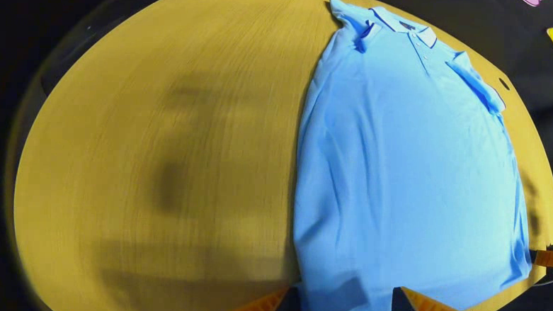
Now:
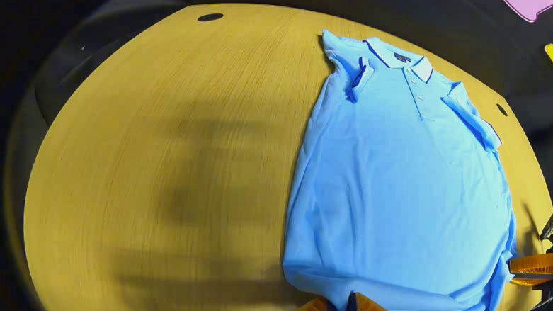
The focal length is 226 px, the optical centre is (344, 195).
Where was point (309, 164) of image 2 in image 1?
[320, 96]
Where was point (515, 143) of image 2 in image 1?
[517, 113]
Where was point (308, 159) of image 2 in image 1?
[319, 92]
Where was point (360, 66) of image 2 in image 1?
[367, 25]
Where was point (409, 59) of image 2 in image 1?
[414, 28]
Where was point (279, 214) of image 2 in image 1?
[288, 140]
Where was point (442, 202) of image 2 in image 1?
[453, 150]
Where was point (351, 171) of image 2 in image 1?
[362, 107]
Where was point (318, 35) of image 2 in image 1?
[326, 1]
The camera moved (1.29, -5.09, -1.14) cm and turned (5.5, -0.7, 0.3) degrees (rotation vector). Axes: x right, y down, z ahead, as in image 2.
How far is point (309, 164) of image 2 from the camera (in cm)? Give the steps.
In image 1: (320, 96)
Lens distortion: too large to triangulate
Depth ≈ 21.0 cm
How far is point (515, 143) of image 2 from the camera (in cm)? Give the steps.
In image 1: (517, 113)
Lens distortion: too large to triangulate
Depth ≈ 51.2 cm
